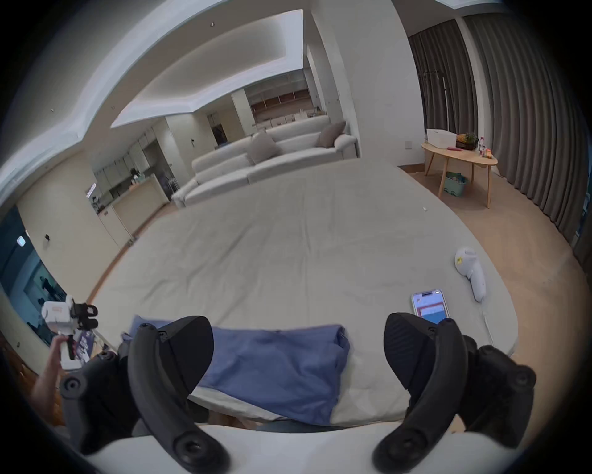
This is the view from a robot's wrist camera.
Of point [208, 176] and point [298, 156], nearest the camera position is point [298, 156].
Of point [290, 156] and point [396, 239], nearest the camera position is point [396, 239].
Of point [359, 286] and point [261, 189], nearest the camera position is point [359, 286].
